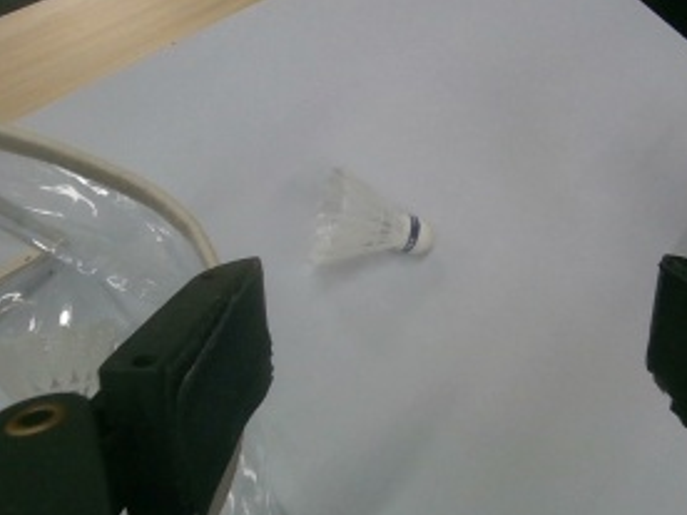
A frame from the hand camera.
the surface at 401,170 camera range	40 centimetres
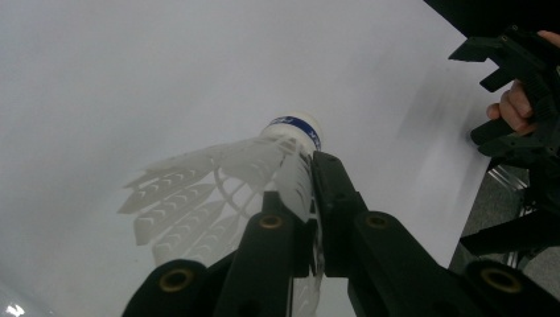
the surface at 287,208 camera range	9 centimetres
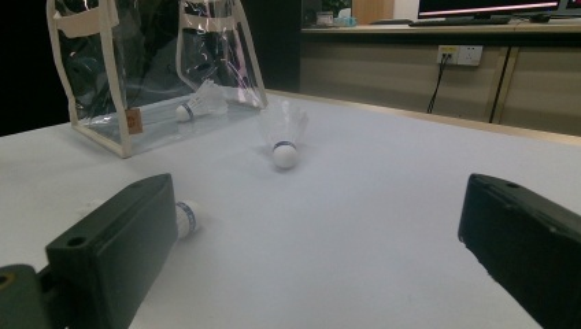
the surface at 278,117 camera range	34 centimetres
